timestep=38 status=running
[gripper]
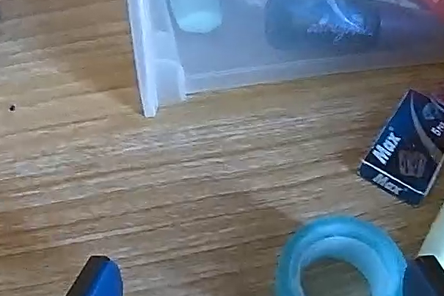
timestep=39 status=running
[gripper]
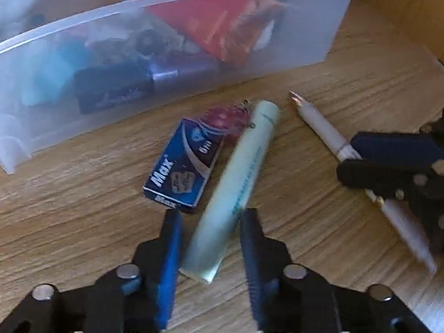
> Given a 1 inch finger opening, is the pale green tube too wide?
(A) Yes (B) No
B
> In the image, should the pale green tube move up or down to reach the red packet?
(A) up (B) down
A
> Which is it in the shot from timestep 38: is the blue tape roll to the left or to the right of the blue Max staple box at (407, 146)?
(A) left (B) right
A
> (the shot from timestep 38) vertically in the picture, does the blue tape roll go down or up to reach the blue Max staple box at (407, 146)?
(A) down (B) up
B
